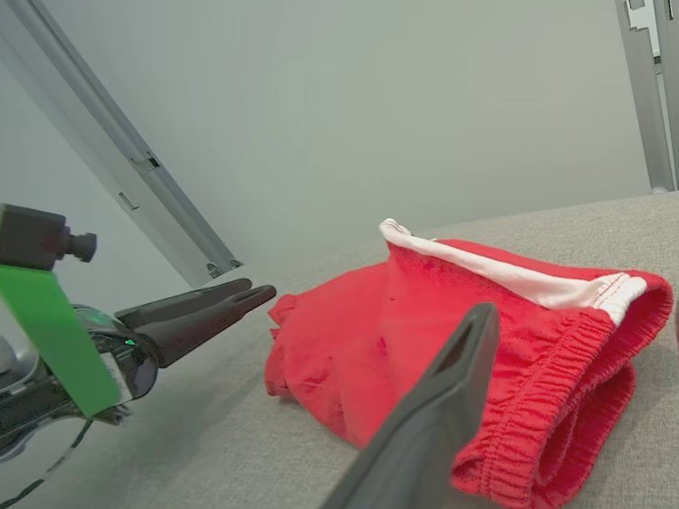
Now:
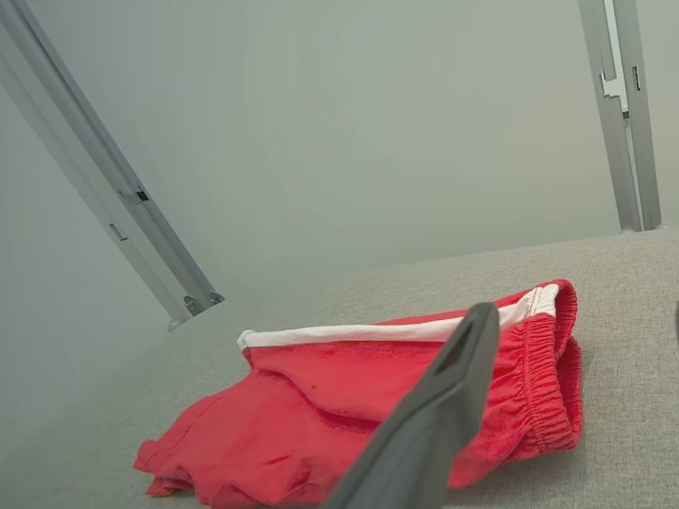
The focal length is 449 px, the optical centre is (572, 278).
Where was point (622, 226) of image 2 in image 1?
[653, 183]
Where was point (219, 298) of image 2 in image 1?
[238, 264]
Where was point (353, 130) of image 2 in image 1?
[354, 83]
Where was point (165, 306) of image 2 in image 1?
[184, 275]
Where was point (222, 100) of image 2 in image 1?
[218, 56]
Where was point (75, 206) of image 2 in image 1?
[83, 176]
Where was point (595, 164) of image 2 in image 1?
[621, 111]
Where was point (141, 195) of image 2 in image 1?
[153, 162]
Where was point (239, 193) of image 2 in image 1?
[246, 156]
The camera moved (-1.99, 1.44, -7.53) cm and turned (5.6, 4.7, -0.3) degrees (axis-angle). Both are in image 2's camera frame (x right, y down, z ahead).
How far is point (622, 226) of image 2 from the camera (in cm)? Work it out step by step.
Match in image 1: (653, 183)
Lens distortion: small
Without the rotation = (653, 183) rotated by (-5.6, -4.7, 0.3) degrees = (615, 229)
Parallax in x = 615 - 622 = -7 px, too small to triangulate
Estimated depth ≈ 79.3 cm
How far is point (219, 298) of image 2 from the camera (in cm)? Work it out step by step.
Match in image 1: (238, 264)
Lens distortion: too large to triangulate
Estimated depth ≈ 101.0 cm
